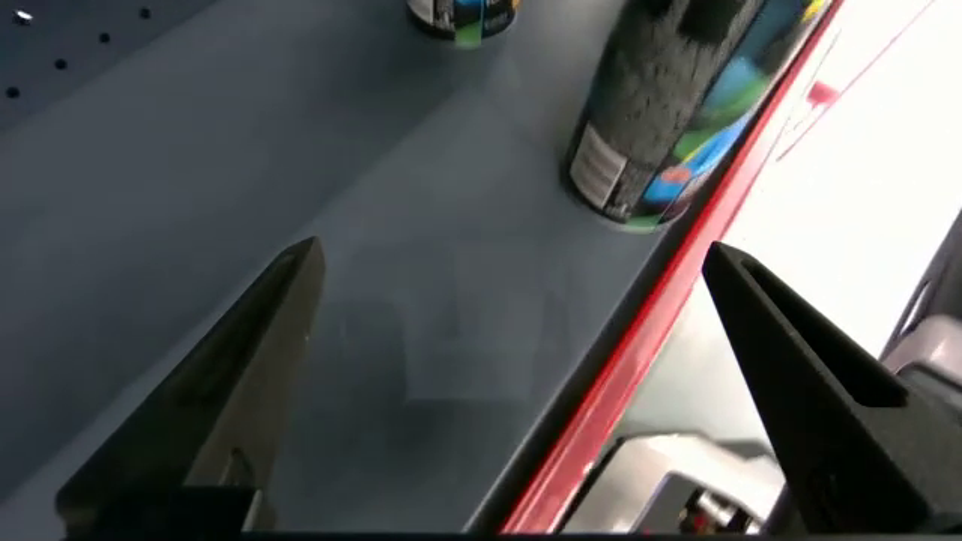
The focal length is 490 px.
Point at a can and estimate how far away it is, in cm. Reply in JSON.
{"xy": [699, 53], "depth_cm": 15.2}
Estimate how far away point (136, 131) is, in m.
0.25
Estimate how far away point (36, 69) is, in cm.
24.1
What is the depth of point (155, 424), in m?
0.07
